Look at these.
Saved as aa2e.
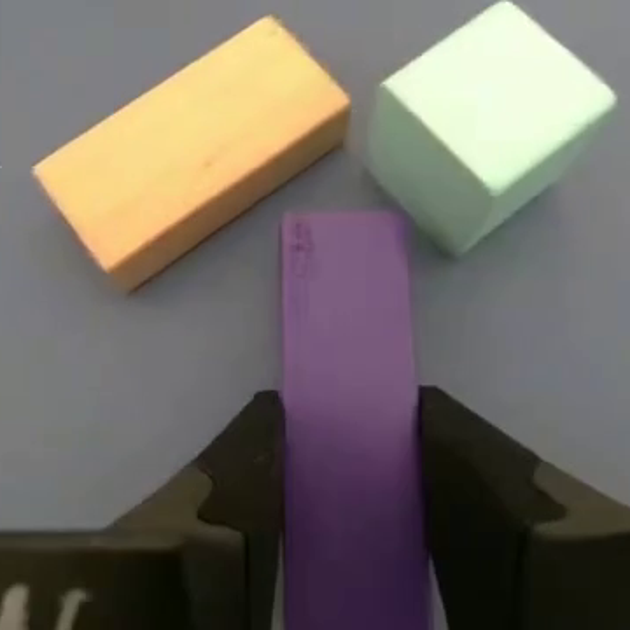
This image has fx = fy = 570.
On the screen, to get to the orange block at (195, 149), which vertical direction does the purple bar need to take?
up
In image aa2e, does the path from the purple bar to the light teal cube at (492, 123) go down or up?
up
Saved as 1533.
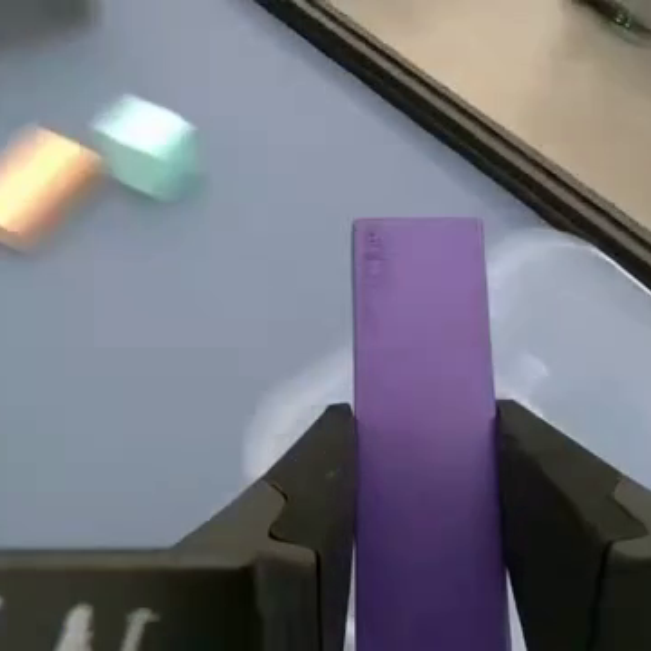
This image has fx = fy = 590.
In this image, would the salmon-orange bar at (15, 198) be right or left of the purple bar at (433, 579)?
left
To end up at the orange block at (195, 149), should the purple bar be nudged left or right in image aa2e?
left
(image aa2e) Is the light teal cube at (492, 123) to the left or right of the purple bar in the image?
right
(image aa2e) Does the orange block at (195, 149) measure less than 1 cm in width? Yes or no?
no
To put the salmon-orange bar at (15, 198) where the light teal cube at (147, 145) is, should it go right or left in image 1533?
right
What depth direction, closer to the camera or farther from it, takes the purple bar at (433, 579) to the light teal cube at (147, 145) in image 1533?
farther
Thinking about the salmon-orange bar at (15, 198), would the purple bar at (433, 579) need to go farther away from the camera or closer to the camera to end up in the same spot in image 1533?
farther
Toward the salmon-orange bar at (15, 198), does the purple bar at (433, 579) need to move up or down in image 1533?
up
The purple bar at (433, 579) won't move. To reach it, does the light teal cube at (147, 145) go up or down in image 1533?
down
